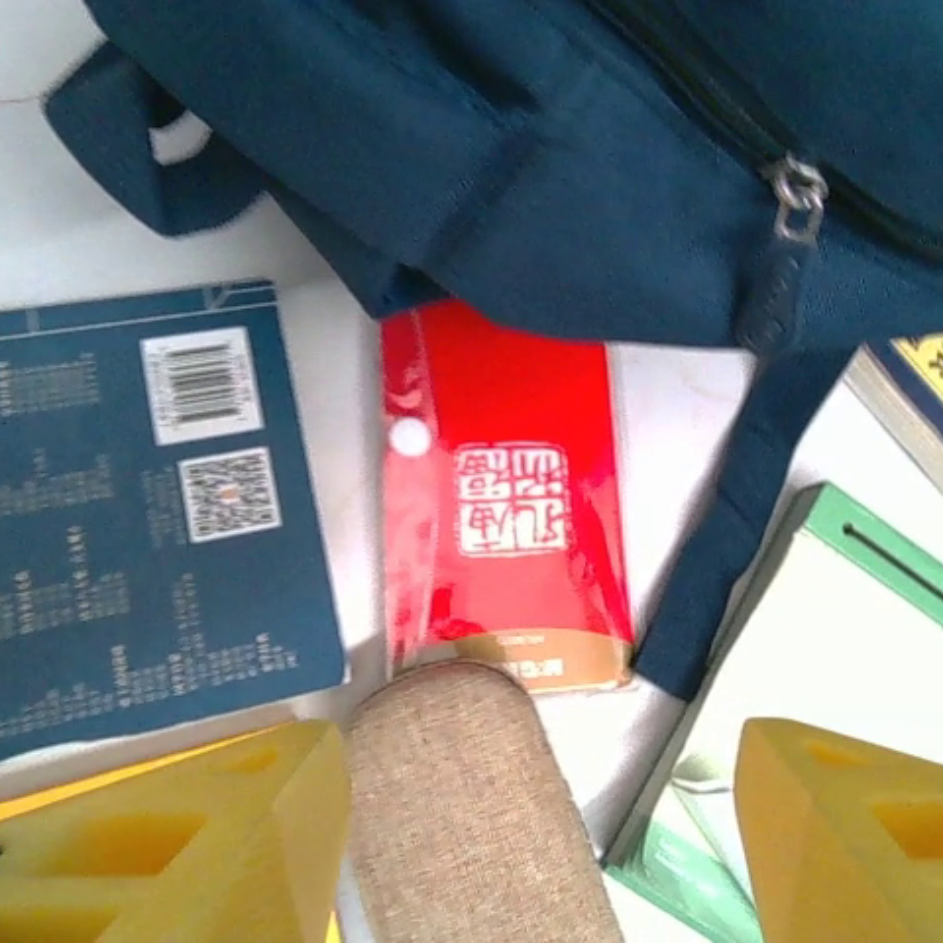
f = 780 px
[request] How far in front of the tool tip does the tan fabric roll at pixel (472, 788) sit along the gripper's axis, ignoring sideways offset? Use inches.
[reply] 3.0 inches
[request] Please tell me how far I should go up or down in the gripper's frame to center on the tan fabric roll at pixel (472, 788). Use inches.
[reply] 3.5 inches down
[request] Which side of the fingers is the tan fabric roll at pixel (472, 788) on, and how far over? Use inches.
[reply] 0.7 inches left
